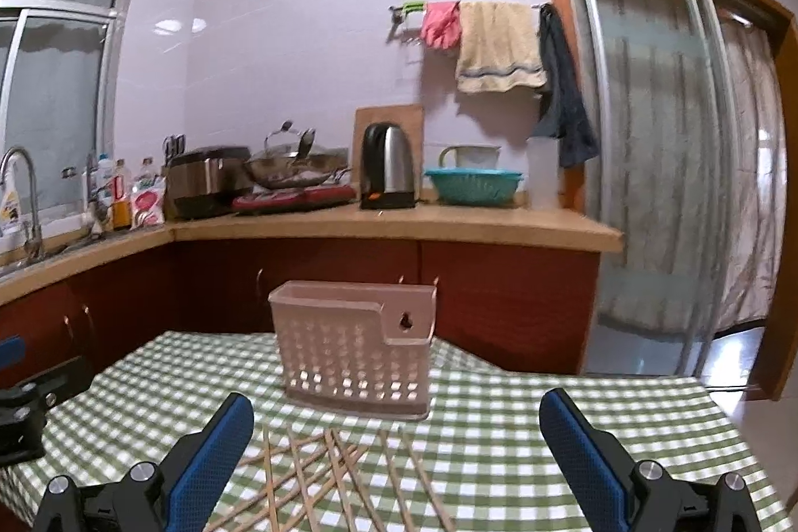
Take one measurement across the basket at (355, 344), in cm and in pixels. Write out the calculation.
True span ≈ 15.1 cm
Opposite edges: (348, 410), (352, 283)
Span in the image = √((352 − 348)² + (410 − 283)²) = 127 px
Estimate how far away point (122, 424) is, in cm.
34.7
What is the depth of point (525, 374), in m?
0.483
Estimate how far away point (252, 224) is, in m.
0.777
